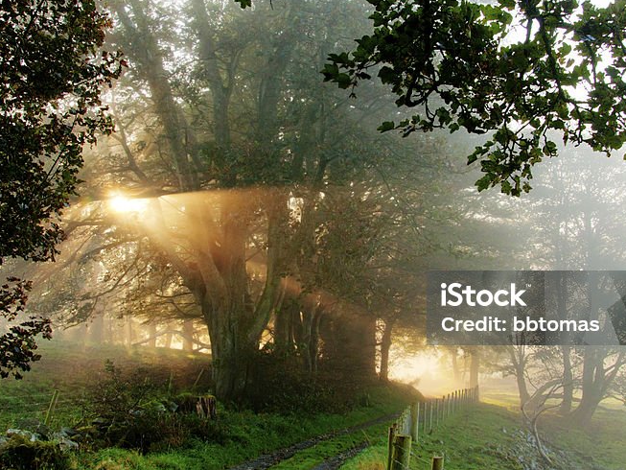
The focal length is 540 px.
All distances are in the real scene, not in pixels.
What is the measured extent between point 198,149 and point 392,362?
4887 cm

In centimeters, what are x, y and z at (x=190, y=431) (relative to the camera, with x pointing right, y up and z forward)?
(-330, -527, 1498)

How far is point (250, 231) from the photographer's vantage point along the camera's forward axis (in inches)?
1023

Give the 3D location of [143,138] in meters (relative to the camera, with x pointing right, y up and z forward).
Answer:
(-7.07, 4.05, 22.37)

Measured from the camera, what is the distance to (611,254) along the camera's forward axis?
113ft

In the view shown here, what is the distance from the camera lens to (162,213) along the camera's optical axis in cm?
2130

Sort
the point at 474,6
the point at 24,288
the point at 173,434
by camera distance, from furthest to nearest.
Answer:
1. the point at 173,434
2. the point at 24,288
3. the point at 474,6

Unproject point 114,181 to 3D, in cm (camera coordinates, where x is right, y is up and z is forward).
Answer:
(-714, 195, 1948)

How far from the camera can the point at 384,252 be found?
23119 millimetres

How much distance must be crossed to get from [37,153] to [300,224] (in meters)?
12.9

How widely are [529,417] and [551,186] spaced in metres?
15.7

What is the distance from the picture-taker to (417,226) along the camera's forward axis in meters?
18.8

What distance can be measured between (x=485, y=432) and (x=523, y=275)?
434 inches

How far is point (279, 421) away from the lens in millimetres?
19329

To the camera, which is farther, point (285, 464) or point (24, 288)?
point (285, 464)

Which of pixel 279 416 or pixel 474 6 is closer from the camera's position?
pixel 474 6

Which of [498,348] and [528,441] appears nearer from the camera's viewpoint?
[528,441]

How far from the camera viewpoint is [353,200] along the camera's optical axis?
18.6 metres

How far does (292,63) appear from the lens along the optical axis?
19220mm

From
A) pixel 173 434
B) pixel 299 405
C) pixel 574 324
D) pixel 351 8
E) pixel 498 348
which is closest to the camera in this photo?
pixel 173 434

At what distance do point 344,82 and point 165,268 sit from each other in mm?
18830

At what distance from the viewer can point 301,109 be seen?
61.4ft

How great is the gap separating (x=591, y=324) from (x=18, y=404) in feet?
97.6
